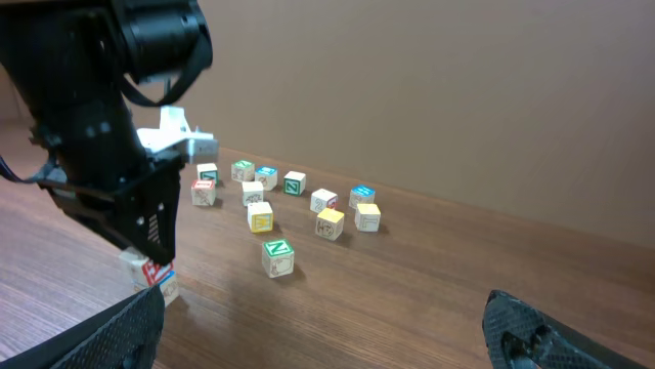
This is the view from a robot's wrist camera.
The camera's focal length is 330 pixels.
Along the gripper's axis, how far is the pale block seen at (x=278, y=254) ahead of the jaws? (Unit: centimetres) Answer in a sentence. -> In the pointing direction, the distance still to close between the jaws and the pale block seen at (x=278, y=254) is 23.3 centimeters.
Which way is the pale block seen at (x=278, y=254) from the fingertips, left or right, and how far? (Unit: centimetres) Answer in a sentence. -> Centering the tool tip on the pale block seen at (x=278, y=254) calls for a sideways translation of 5.2 centimeters to the left.
Q: lateral offset of the aeroplane cube seen at (x=331, y=216) from the end effector's fingertips. (Unit: centimetres) Answer in a sentence. -> Relative to the jaws, the side-to-side position of the aeroplane cube seen at (x=331, y=216) is 0.7 centimeters to the right.
